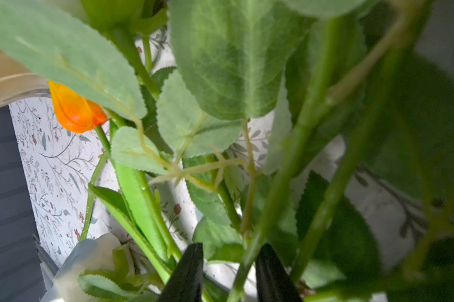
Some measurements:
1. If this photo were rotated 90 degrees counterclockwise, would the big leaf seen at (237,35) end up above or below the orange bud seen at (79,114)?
above
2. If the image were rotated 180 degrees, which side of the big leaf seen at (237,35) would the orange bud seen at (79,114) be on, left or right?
right
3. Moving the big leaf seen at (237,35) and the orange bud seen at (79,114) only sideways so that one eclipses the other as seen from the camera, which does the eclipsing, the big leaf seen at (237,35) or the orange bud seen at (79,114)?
the big leaf
